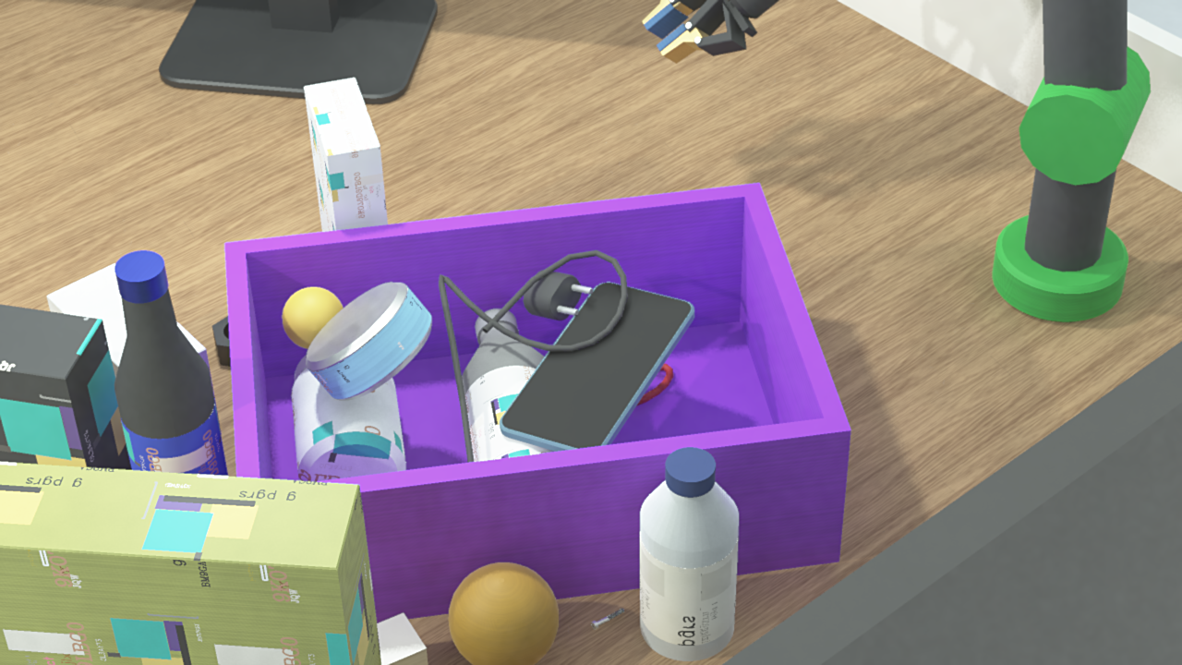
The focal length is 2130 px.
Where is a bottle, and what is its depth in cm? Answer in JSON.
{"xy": [688, 561], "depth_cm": 128.4}
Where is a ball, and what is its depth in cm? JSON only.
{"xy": [503, 616], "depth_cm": 129.5}
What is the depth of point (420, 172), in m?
1.738
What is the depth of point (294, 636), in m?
1.076
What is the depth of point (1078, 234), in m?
1.551
